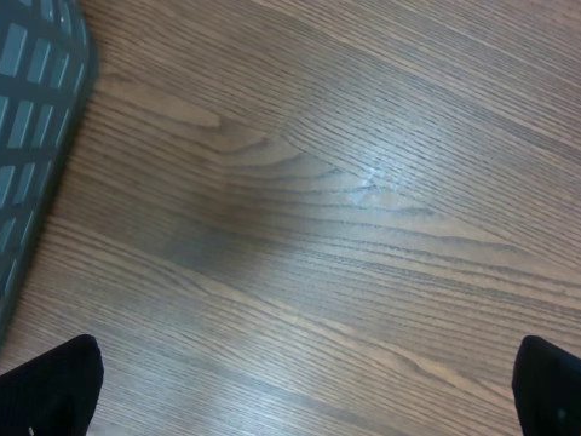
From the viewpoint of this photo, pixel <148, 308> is 328 mm away.
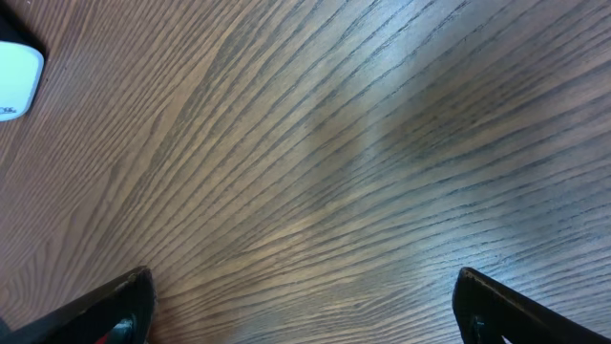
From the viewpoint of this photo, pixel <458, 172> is 163 mm away.
